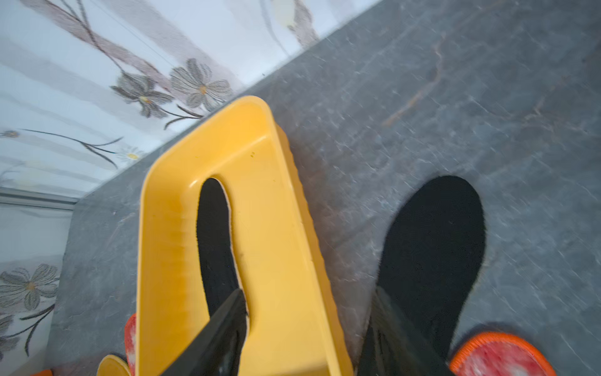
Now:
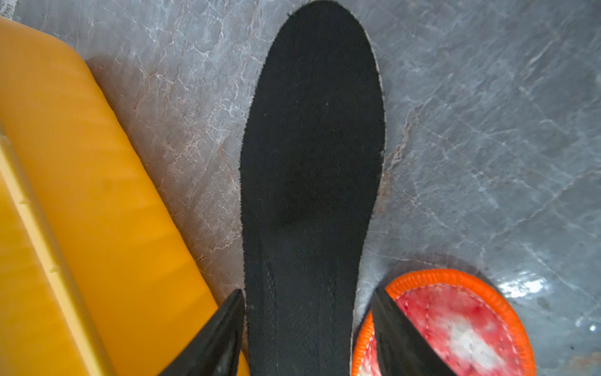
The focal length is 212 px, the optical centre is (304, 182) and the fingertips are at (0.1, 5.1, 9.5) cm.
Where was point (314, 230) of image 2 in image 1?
[429, 288]
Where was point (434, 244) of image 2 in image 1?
[505, 319]
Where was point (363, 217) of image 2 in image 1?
[463, 290]
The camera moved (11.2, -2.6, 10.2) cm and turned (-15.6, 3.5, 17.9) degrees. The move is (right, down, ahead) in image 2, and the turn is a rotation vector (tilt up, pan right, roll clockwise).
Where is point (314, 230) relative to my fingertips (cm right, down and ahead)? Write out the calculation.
Match in image 1: (429, 288)
Lens distortion: small
With the camera's turn undone = (429, 288) rotated by (15.6, -3.5, -17.9) degrees = (420, 186)
Disparity in x = 420 - 314 = 106 px
Pixels from centre = 420 - 304 = 116 px
Depth = (focal length * move right - pixels from centre * move ahead) / disparity = (212 * 11.2 - 116 * 10.2) / 106 = (2374.4 - 1183.2) / 106 = 1191.2 / 106 = 11.2 cm
Right of the camera: about 0.6 cm
Down from the camera: about 2.4 cm
Offset = (right, down, depth) - fingertips = (0.6, 2.4, 11.2) - (0.1, 5.1, 9.5) = (0.5, -2.7, 1.7) cm
Would the fingertips close on that exact spot? no
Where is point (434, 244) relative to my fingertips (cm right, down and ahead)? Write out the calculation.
Match in image 1: (505, 319)
Lens distortion: small, but non-square pixels can throw off triangulation
Depth: about 9.9 cm
Right of the camera: about 6.1 cm
Down from the camera: about 2.7 cm
Offset = (right, down, depth) - fingertips = (6.1, 2.7, 9.9) - (0.1, 5.1, 9.5) = (6.0, -2.4, 0.4) cm
Would the fingertips close on that exact spot? no
